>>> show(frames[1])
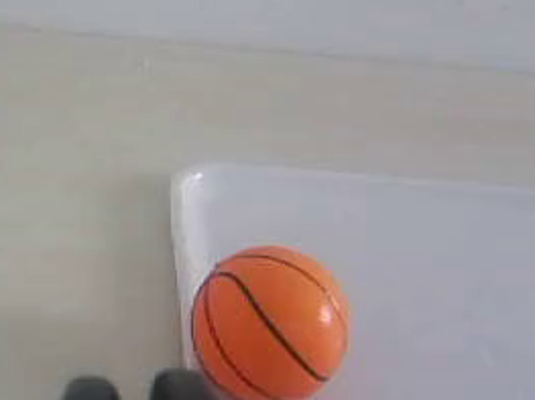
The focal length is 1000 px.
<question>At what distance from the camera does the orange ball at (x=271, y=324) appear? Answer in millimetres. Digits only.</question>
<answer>357</answer>
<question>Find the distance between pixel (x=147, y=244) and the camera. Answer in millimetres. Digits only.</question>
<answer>470</answer>
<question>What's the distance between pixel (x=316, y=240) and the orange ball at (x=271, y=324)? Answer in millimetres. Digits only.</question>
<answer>142</answer>
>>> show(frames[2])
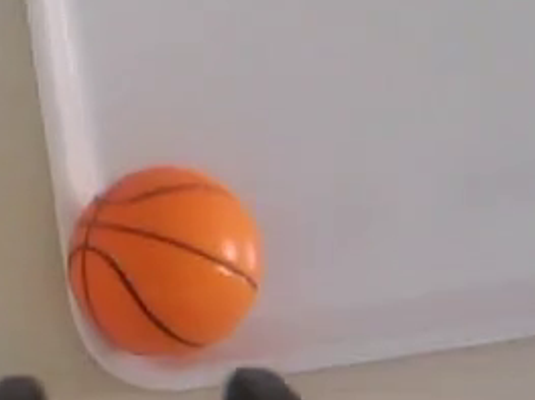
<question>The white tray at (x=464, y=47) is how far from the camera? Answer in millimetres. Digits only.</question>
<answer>385</answer>
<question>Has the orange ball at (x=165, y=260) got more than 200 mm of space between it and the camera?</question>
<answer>Yes</answer>
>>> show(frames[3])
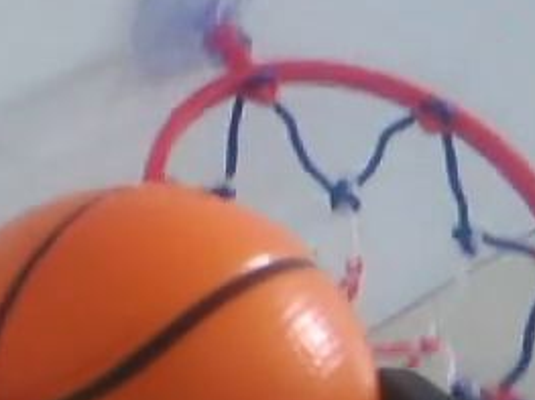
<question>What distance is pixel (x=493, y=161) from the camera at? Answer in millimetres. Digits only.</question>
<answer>249</answer>
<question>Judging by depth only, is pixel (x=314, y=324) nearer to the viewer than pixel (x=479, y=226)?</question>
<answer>Yes</answer>
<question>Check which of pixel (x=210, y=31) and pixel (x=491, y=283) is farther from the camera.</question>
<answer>pixel (x=491, y=283)</answer>
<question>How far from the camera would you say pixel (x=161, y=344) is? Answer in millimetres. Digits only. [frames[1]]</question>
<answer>412</answer>
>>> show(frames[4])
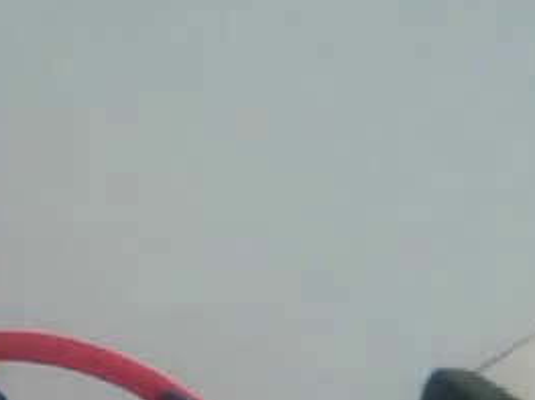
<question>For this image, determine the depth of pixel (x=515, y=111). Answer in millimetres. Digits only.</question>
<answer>425</answer>
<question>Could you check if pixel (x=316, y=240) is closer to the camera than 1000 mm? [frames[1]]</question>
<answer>Yes</answer>
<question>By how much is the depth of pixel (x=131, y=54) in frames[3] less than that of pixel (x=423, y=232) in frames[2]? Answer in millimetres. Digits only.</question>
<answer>121</answer>
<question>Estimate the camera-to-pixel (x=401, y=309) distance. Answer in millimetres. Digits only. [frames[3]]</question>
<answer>514</answer>
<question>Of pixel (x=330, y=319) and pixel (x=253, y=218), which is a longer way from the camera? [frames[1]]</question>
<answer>pixel (x=253, y=218)</answer>
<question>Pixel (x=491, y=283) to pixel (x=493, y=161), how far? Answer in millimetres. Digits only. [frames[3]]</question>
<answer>311</answer>
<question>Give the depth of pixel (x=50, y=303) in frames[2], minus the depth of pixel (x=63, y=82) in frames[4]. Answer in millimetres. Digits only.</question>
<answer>125</answer>
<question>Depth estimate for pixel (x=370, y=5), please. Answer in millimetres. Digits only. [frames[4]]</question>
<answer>279</answer>
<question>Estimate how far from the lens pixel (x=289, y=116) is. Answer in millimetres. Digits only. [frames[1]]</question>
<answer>612</answer>
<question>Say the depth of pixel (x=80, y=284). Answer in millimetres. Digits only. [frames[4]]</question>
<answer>251</answer>
